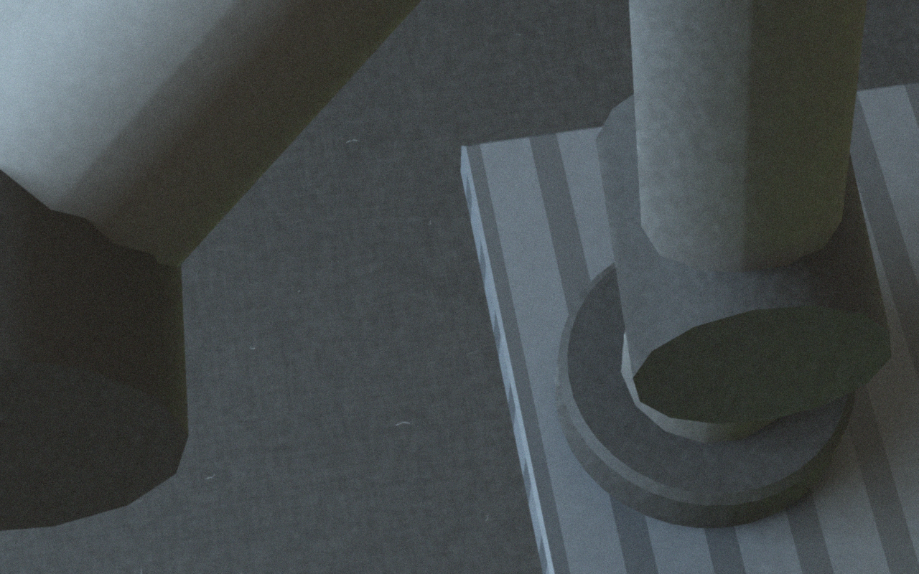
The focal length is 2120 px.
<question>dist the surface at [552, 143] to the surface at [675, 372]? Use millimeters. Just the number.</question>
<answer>252</answer>
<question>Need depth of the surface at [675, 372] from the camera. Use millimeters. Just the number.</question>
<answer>847</answer>
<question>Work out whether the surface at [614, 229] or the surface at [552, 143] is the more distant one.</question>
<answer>surface at [552, 143]</answer>
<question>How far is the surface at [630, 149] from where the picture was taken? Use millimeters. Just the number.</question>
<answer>867</answer>
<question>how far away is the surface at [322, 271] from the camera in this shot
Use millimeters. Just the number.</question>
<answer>1895</answer>
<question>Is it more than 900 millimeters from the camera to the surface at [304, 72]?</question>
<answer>no</answer>
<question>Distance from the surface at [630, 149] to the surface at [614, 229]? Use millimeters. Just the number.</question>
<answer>34</answer>
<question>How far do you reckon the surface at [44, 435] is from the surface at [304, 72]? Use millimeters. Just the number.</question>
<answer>111</answer>
